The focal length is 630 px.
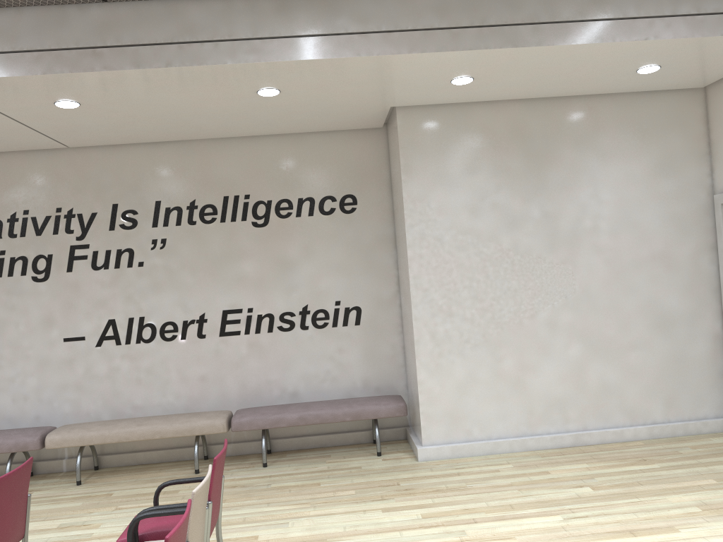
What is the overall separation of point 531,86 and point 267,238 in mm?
3167

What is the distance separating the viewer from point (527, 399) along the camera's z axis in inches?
247

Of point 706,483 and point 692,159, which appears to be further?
point 692,159

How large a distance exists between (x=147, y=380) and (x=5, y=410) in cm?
154

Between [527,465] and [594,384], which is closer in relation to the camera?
[527,465]

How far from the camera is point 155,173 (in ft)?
22.7

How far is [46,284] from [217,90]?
3214 mm

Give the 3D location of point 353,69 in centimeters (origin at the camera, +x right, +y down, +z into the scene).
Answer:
(-6, -159, 494)

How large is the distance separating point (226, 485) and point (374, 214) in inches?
127

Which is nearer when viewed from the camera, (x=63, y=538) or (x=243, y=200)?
(x=63, y=538)

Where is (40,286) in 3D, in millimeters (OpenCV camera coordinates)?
(-3498, 167, 6826)

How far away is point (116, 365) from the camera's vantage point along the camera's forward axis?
270 inches

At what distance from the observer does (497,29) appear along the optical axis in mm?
4725

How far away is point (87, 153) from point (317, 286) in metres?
2.91

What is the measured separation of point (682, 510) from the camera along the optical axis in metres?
4.53

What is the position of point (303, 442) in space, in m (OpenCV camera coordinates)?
(-0.64, 1.89, 6.93)

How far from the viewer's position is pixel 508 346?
627 centimetres

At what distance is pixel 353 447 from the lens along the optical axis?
270 inches

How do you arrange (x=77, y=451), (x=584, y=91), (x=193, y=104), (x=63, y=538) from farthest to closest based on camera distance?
(x=77, y=451) → (x=584, y=91) → (x=193, y=104) → (x=63, y=538)

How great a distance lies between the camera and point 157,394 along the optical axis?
6.89 meters

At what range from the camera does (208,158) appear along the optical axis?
22.8 ft

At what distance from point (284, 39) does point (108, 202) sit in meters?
3.29

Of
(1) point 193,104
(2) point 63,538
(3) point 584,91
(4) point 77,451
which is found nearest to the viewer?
(2) point 63,538
